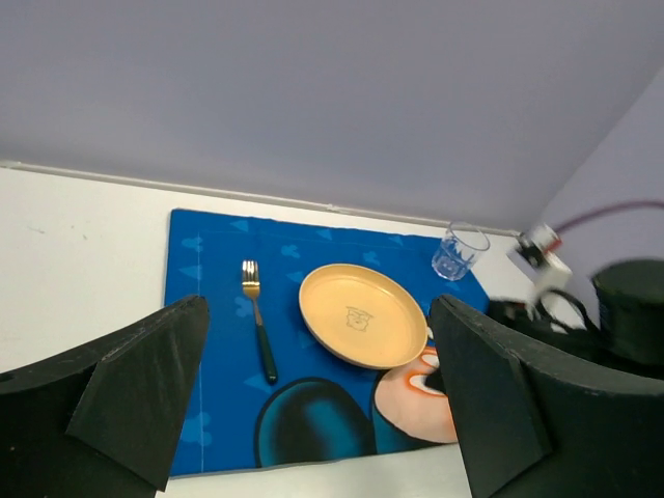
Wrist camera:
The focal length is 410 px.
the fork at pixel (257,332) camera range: 0.525 meters
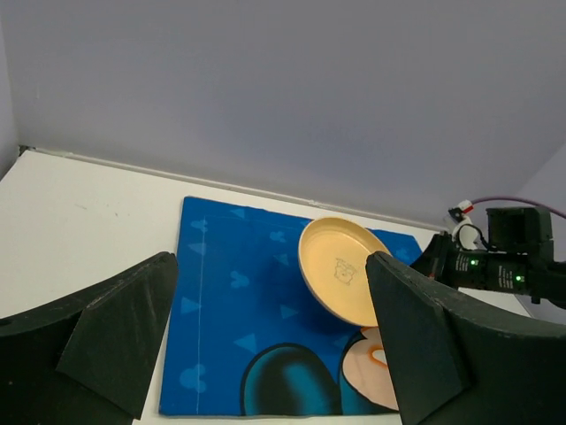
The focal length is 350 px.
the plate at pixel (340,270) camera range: 0.571 meters
